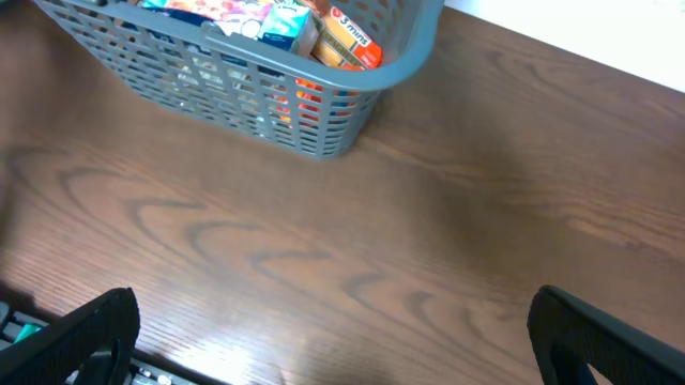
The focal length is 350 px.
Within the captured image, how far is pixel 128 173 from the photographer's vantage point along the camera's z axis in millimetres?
510

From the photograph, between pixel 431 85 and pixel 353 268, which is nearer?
pixel 353 268

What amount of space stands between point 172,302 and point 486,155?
1.716 ft

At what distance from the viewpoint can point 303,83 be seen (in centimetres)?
31.5

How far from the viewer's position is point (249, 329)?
46.3cm

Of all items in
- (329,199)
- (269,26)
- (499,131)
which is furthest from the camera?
(499,131)

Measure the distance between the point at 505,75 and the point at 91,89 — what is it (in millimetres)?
702

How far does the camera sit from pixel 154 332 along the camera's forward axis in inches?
17.80

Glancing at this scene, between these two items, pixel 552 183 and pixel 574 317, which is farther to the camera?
pixel 552 183

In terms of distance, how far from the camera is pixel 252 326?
1.524 ft

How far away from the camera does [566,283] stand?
1.704ft

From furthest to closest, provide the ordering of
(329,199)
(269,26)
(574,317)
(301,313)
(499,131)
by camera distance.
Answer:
(499,131)
(329,199)
(301,313)
(269,26)
(574,317)

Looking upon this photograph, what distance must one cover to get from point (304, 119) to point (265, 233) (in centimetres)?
19.6

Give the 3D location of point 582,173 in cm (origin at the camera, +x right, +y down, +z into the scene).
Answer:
(40.9, -2.9, 57.8)

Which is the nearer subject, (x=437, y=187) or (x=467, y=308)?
(x=467, y=308)

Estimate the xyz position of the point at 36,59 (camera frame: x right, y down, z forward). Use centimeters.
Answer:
(-48.6, -21.2, 55.3)

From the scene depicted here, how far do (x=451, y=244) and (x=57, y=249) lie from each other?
55.7 centimetres

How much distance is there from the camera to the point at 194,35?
0.873 feet

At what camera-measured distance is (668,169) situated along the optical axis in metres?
0.59

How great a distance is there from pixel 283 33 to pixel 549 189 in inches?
18.73

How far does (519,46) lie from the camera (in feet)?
2.14

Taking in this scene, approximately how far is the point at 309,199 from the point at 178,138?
8.86 inches

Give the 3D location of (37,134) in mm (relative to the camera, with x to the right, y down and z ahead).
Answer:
(-453, -85, 516)
